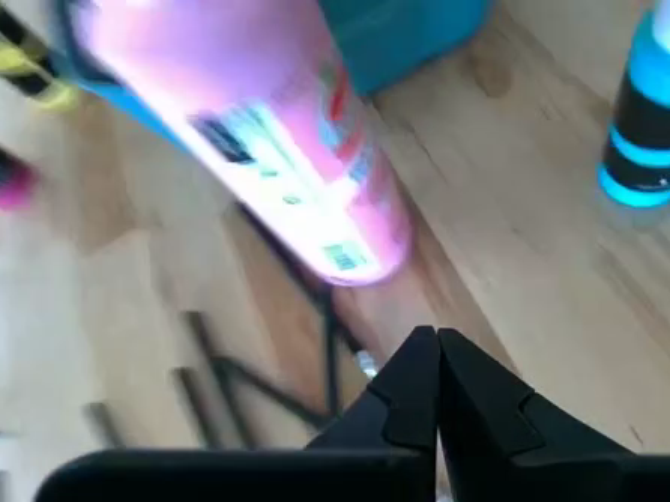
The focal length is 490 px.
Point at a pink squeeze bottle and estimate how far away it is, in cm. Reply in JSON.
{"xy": [229, 62], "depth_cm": 10.0}
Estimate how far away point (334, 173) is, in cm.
14.1
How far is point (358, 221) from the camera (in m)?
0.17
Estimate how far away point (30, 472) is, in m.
0.22
